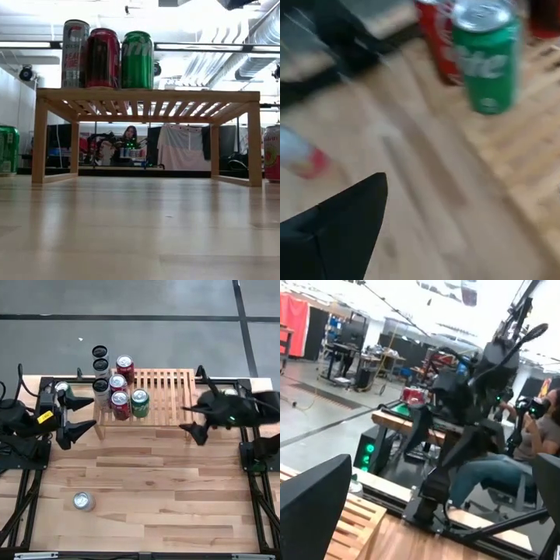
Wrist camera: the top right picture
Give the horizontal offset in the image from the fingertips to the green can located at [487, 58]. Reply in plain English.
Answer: I need to move sideways to line up with the green can located at [487, 58], and the move is 1.7 centimetres to the right.
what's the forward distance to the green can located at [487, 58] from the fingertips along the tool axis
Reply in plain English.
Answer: The green can located at [487, 58] lies ahead of the gripper tips, along the gripper axis, by 14.4 centimetres.
